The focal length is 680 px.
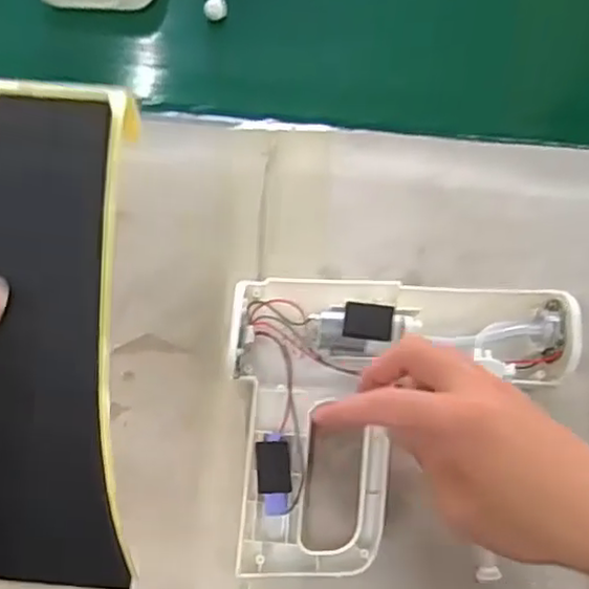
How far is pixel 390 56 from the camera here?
685 millimetres

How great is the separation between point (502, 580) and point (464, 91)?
46.1cm

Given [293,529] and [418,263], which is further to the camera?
[418,263]

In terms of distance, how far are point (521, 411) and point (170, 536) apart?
228 mm

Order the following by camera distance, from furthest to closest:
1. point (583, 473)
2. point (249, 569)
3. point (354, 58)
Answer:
point (354, 58)
point (249, 569)
point (583, 473)

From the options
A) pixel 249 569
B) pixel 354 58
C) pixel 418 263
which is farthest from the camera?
pixel 354 58

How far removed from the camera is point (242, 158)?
0.49 meters

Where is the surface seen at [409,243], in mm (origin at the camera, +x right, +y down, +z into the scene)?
(77, -29, 474)

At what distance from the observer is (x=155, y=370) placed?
1.445 ft

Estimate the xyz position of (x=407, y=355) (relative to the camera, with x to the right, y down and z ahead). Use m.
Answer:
(0.056, 0.033, 0.339)

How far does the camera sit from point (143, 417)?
0.43 meters

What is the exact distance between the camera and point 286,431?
1.345 ft

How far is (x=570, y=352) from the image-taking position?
1.371ft

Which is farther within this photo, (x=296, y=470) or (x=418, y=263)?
(x=418, y=263)

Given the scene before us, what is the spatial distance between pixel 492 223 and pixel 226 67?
324 mm

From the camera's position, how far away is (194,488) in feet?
1.38

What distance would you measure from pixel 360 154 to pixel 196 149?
0.11 m

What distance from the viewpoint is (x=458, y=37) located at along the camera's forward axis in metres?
0.67

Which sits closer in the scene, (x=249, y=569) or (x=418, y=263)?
(x=249, y=569)

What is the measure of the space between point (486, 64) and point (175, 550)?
0.51 meters

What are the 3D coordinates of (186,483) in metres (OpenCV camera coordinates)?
(-0.070, 0.124, 0.420)

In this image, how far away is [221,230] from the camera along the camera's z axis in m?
0.47

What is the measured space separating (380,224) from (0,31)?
0.44 metres
